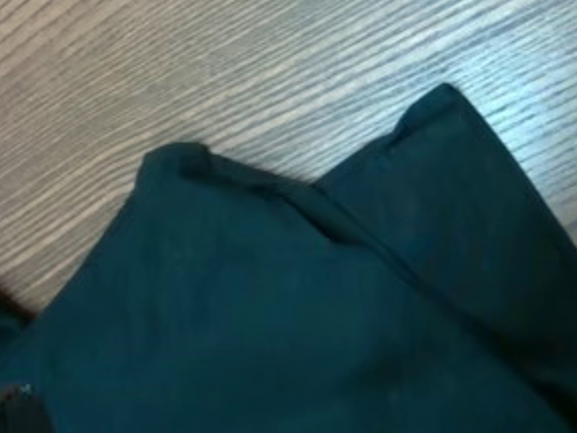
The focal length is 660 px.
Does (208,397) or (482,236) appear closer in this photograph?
(482,236)

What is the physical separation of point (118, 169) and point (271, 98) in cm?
8.9

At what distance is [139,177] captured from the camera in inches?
12.76

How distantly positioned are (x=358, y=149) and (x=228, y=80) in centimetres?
7.3

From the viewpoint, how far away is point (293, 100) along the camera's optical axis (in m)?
0.305

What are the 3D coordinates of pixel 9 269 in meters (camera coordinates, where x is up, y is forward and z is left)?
(-0.027, 0.368, 0.147)

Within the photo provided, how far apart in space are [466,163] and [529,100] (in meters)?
0.037

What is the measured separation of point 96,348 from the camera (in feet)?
1.093

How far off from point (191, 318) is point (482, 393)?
0.139 metres

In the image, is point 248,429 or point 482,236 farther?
point 248,429

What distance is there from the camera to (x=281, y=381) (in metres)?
0.310

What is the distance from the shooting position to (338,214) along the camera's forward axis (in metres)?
0.296

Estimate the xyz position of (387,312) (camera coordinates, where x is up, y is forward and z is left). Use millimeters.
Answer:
(-42, 291, -44)

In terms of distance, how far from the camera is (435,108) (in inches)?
11.00

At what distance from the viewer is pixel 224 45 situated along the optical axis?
317 millimetres

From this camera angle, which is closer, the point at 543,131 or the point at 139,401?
the point at 543,131

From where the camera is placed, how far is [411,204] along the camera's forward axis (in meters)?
0.284

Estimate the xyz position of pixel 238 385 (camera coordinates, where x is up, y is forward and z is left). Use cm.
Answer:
(-7.8, 31.8, 2.2)

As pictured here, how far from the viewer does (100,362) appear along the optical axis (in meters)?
0.335

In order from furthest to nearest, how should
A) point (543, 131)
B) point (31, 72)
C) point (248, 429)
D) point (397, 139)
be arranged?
point (31, 72)
point (248, 429)
point (397, 139)
point (543, 131)

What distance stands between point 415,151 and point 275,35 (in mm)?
87

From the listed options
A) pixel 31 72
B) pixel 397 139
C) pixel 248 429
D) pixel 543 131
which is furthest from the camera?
pixel 31 72

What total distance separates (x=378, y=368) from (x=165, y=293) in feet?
0.353
